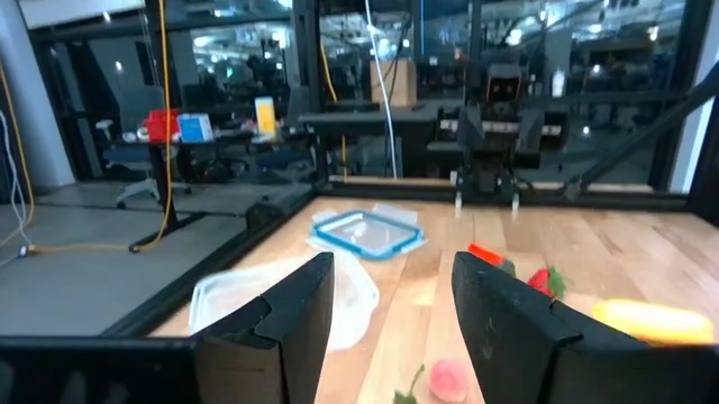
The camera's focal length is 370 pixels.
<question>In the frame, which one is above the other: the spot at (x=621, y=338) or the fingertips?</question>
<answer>The fingertips appear above the spot at (x=621, y=338) in the frame.</answer>
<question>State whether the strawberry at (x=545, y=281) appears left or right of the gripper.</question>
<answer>Right, judging by the image.</answer>
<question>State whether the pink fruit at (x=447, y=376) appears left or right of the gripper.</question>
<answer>Right, judging by the image.</answer>
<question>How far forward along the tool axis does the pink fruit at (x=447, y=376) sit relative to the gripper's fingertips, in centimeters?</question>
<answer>Estimated 13.8 centimeters.</answer>
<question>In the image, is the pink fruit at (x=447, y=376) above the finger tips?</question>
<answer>No.</answer>
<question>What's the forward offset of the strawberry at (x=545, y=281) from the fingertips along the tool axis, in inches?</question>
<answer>Looks like 10.5 inches.</answer>
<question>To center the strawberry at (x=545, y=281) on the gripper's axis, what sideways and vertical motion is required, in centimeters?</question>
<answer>It's 19.8 centimeters right and 16.8 centimeters down in the gripper's frame.</answer>
